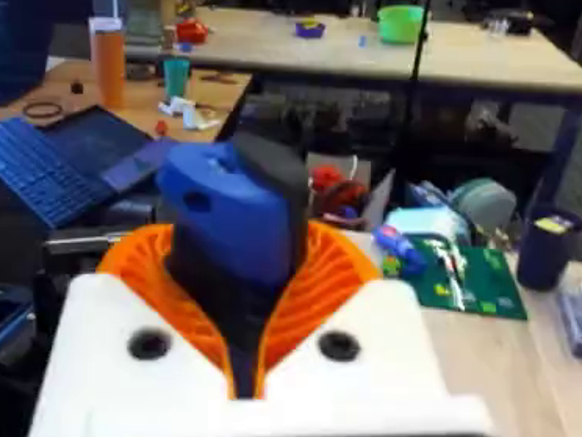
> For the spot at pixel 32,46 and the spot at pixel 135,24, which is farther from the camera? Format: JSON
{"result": "spot at pixel 135,24"}
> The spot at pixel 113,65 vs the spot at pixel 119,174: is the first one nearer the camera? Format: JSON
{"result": false}
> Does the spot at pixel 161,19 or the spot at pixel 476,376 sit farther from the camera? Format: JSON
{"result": "spot at pixel 161,19"}
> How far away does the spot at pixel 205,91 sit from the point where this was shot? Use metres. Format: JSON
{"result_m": 1.81}
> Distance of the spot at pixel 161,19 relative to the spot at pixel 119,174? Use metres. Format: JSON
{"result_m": 1.45}
